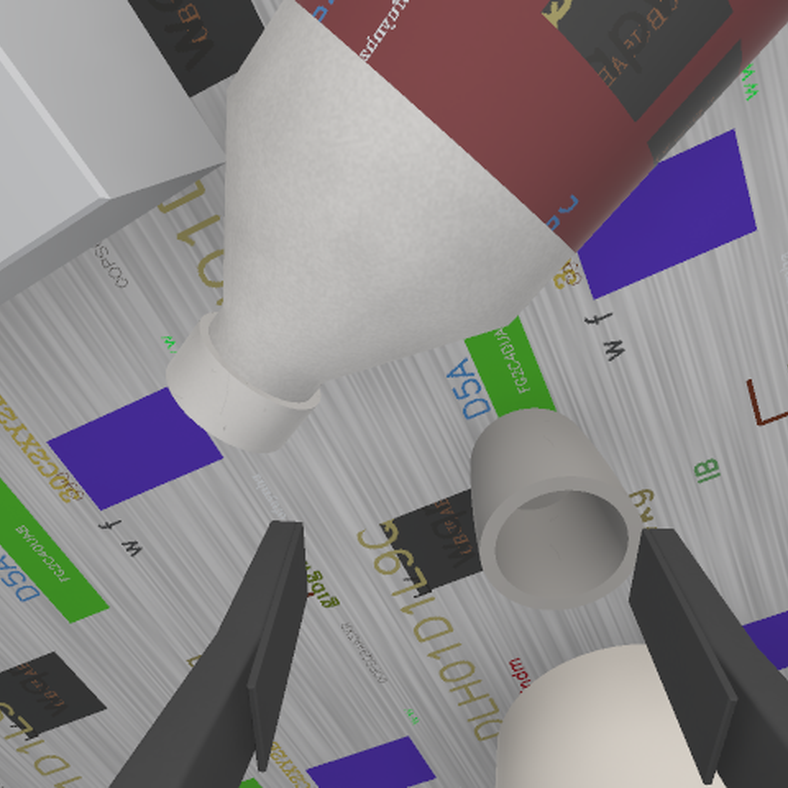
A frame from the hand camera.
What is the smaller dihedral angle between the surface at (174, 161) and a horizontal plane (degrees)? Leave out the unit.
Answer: 90
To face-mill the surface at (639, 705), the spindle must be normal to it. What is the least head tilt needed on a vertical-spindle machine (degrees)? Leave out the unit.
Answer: 81
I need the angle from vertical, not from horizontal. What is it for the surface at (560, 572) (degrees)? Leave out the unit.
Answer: 1
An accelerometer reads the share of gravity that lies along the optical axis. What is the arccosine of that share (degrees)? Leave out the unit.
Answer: 24
